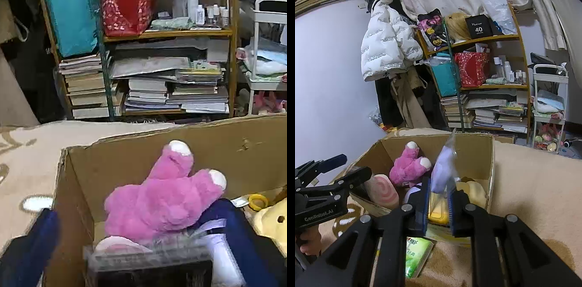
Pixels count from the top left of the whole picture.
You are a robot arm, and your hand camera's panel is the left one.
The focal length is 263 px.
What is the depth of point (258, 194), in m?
0.285
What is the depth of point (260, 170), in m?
0.262
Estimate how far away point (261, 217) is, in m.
0.195
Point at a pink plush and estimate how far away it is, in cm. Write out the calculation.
Location: (163, 200)
Endpoints: (143, 180), (185, 229)
Apparent span = √((185 - 143)² + (229 - 180)²) = 65 px
Physical span ≈ 5.3 cm
Depth = focal length · physical span / apparent span = 263 · 5.3 / 65 = 21.4 cm
